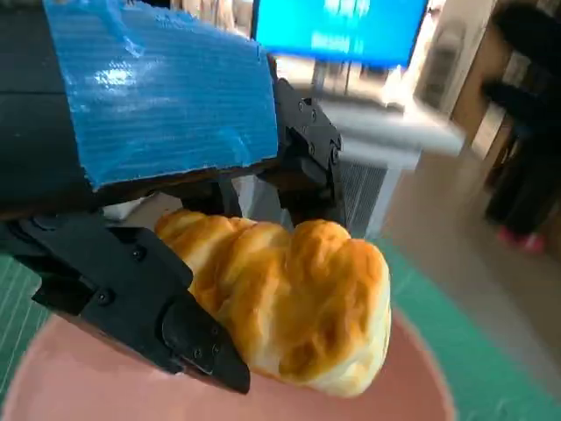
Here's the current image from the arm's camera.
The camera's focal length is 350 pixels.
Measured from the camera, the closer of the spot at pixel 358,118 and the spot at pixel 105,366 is the spot at pixel 105,366.
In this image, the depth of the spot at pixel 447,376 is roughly 29.5 cm.
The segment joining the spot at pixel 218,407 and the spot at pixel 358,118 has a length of 93.9 cm.
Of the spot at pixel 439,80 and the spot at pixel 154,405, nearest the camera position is the spot at pixel 154,405.
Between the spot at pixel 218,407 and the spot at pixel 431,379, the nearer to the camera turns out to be the spot at pixel 431,379.
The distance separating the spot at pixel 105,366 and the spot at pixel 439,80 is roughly 475.1 cm.
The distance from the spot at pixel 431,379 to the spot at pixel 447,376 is 13.2 cm.
